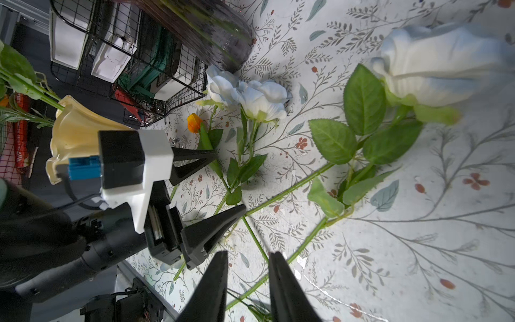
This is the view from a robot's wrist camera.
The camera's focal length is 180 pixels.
### From where the camera sits, is the small orange bud farther or closer than the large bluish-white rose?
[A] farther
[B] closer
A

### Which way must the large bluish-white rose move, left or right in the image, to line up with the gripper?
[A] left
[B] right
A

### If the goal is to move the gripper toward the small orange bud, is the correct sideways direction left or right?
[A] right
[B] left
B

